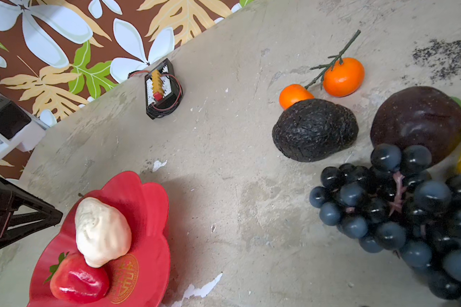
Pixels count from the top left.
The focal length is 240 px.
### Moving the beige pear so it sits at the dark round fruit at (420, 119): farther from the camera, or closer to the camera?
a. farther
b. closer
b

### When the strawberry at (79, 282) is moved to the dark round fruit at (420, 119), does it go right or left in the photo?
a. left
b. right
b

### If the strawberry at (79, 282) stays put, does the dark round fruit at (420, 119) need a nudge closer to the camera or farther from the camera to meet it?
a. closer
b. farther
b

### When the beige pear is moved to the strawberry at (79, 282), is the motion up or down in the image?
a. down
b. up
a

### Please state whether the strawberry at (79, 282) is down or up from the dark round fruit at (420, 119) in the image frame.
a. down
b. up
a

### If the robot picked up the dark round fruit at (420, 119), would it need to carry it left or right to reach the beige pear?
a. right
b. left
b

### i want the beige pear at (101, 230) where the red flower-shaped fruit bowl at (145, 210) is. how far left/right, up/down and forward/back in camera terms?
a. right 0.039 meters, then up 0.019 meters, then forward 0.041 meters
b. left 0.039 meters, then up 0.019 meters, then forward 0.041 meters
a

